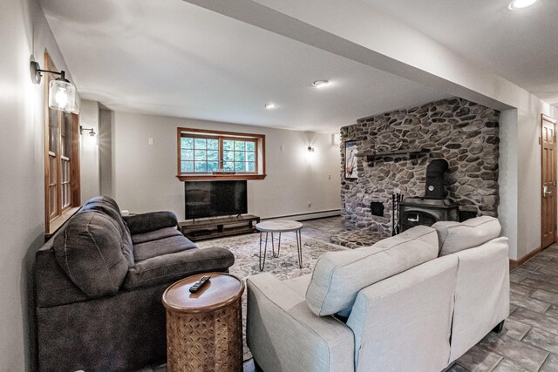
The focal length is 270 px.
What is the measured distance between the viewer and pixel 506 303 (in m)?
2.01

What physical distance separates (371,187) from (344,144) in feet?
4.53

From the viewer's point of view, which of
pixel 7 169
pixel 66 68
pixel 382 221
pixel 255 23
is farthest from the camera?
pixel 382 221

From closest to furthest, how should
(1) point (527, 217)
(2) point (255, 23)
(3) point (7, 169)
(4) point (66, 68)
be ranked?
(3) point (7, 169), (2) point (255, 23), (4) point (66, 68), (1) point (527, 217)

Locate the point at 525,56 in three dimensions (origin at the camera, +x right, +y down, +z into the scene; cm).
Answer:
(236, -124, 256)

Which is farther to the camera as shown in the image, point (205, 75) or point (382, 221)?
point (382, 221)

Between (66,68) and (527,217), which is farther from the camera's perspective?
(527,217)

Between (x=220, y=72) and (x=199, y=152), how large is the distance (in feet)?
9.42

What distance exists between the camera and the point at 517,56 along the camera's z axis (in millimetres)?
2561

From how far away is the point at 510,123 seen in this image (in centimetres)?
347

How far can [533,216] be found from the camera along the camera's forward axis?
3.86 metres

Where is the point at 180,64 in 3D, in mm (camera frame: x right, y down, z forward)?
(-1027, -1269, 2801)

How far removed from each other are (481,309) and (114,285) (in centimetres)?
227

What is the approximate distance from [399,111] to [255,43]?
3451mm

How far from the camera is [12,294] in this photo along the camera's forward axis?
1222 millimetres

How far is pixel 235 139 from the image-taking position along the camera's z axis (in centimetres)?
606

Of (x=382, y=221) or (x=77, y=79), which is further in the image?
(x=382, y=221)

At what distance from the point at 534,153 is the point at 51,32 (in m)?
5.85

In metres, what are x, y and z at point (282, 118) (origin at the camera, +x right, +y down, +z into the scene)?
(0.06, -1.38, 5.48)

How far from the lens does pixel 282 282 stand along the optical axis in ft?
5.59

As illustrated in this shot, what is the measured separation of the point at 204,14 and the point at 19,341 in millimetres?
2210

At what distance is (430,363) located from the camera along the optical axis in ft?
4.66

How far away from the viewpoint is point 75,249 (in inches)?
55.9
